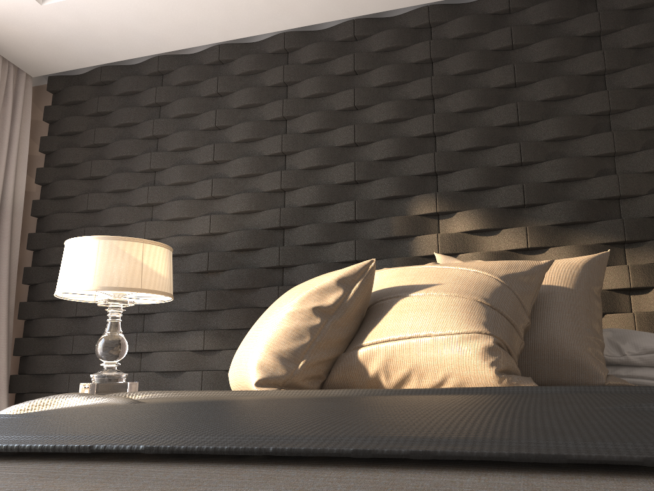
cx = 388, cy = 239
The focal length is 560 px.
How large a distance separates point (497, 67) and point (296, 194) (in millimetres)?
1174

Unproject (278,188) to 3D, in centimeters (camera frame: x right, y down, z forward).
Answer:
(-57, -26, 287)

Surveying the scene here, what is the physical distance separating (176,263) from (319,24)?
1519 mm

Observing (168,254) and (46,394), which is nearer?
(168,254)

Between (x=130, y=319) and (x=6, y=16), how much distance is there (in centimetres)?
169

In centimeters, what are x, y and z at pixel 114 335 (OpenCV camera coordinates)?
(-115, 40, 236)

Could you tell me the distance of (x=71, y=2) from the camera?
2.81 meters

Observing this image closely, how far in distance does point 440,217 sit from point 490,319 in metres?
1.22

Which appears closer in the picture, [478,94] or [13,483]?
[13,483]

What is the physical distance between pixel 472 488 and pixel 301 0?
277cm

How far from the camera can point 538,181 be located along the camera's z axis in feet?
8.36

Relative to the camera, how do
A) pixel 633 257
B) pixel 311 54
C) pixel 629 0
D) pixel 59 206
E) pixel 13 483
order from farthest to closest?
pixel 59 206, pixel 311 54, pixel 629 0, pixel 633 257, pixel 13 483

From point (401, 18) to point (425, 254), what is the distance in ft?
4.16

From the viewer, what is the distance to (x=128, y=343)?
292 centimetres

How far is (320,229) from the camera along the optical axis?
9.04 feet

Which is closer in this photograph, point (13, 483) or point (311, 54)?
point (13, 483)

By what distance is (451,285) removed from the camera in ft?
5.15

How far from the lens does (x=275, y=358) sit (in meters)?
1.46

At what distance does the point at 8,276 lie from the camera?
3143 millimetres

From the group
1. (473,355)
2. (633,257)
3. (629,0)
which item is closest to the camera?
(473,355)

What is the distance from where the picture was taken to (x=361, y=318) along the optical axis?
5.29 ft

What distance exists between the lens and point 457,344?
1411 mm

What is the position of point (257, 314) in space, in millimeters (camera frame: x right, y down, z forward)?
(-646, 369, 2767)
